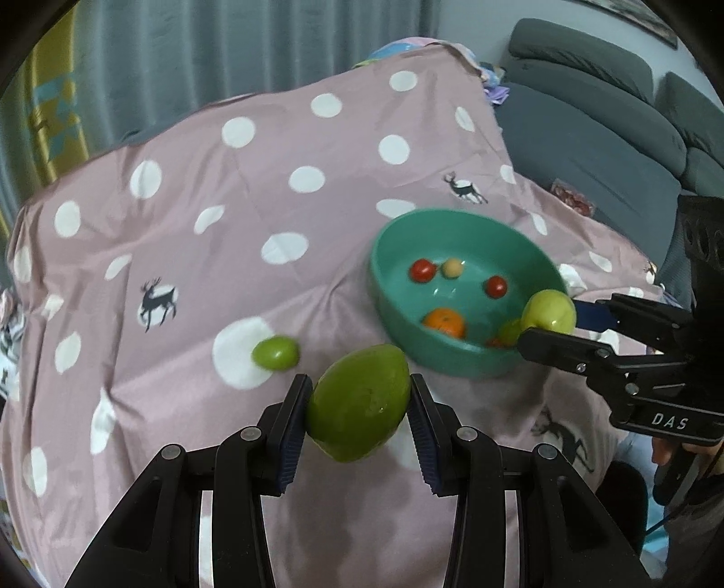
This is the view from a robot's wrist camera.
Can you tell how far the pink cloth @ x=272, y=190 is from the camera? Tell me briefly. Answer: Estimated at 46.3 centimeters.
Depth-wise, which is further back, the point at x=460, y=330 or the point at x=330, y=546? Tell me briefly. Answer: The point at x=460, y=330, by depth.
quick q: the point at x=438, y=237 under 66 centimeters from the cam? Answer: Yes
Give the 3D distance separating the point at x=438, y=237 and the pink cloth @ x=272, y=190. Tell me briefly. Answer: Estimated: 32.0 centimeters.
Could you work out the distance between the point at x=460, y=330 and the point at x=498, y=253? Tell me briefly. Answer: Looks like 13.8 centimeters.
What is the Euclidean distance between the point at x=400, y=172 and the point at x=492, y=196? Tell me briefly. Answer: About 20.6 centimeters apart.
